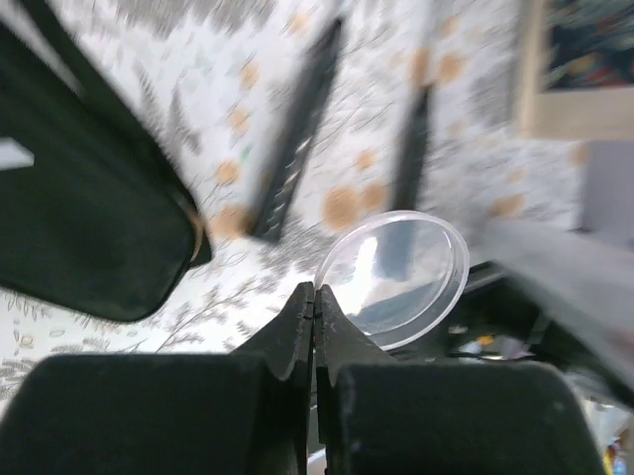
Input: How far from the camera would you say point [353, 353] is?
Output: 8.1 centimetres, roughly.
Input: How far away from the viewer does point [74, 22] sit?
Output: Around 23.4 centimetres.
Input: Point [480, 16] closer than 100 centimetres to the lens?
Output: yes
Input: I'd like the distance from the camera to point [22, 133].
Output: I'd estimate 22.3 centimetres.
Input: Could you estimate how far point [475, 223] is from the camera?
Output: It's about 49.1 centimetres away.
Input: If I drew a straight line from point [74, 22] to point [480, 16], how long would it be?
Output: It's about 40.3 centimetres.
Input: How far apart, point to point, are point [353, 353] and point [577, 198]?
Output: Estimated: 70.3 centimetres.
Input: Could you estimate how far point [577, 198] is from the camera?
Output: Approximately 63.5 centimetres.
